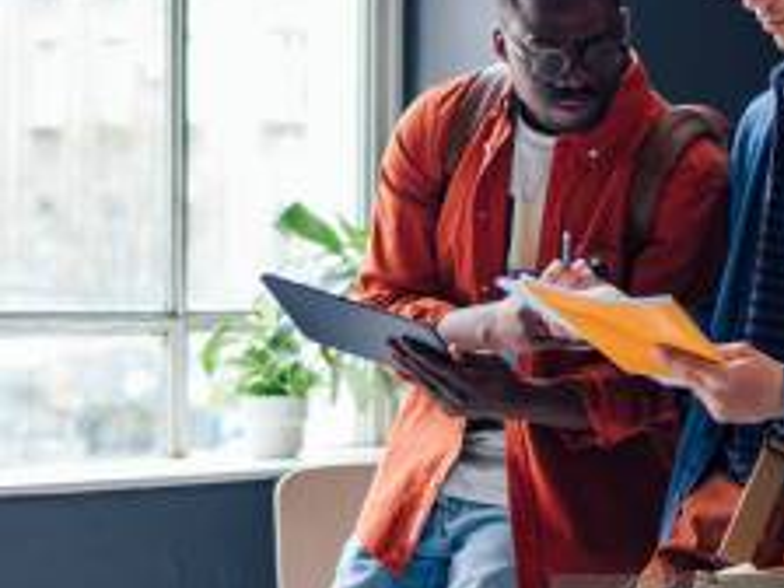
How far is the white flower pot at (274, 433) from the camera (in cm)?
555.5
